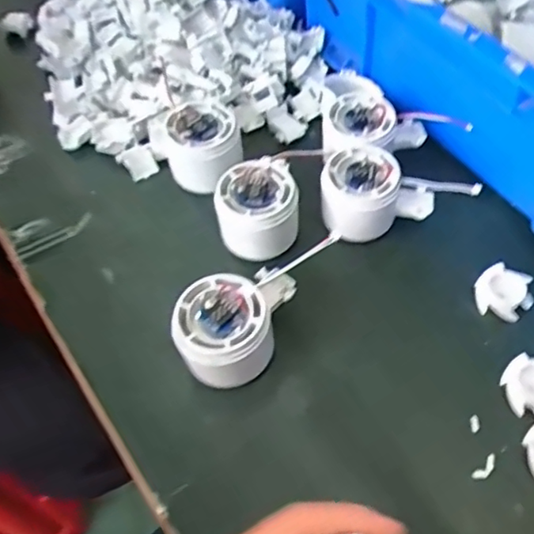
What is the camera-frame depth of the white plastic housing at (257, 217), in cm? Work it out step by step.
Opposite edges: (256, 159), (256, 261)
Actual size across the view ≈ 7.6 cm
Apparent size = 261 - 159 = 102 px
Focal length ≈ 580 px
Depth = focal length · actual size / apparent size = 580 · 7.6 / 102 = 43.2 cm
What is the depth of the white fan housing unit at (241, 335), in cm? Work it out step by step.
Opposite edges: (178, 298), (291, 298)
Actual size across the view ≈ 7.4 cm
Apparent size = 291 - 178 = 113 px
Depth = focal length · actual size / apparent size = 580 · 7.4 / 113 = 38.0 cm
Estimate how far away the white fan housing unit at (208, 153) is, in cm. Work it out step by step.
Opposite edges: (204, 99), (204, 194)
Actual size across the view ≈ 7.6 cm
Apparent size = 194 - 99 = 95 px
Depth = focal length · actual size / apparent size = 580 · 7.6 / 95 = 46.4 cm
